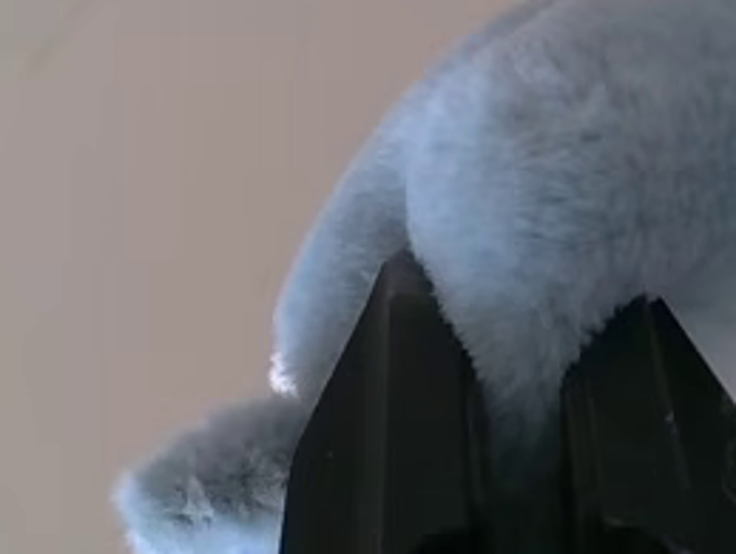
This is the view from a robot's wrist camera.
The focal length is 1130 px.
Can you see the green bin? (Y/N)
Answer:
N
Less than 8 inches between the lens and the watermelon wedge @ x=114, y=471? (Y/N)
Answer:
Watermelon wedge not found
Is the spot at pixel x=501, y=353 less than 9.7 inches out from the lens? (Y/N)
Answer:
Y
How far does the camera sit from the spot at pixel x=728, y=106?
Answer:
4.3 inches
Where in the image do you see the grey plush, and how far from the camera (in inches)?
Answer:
x=637, y=143, 4.2 inches
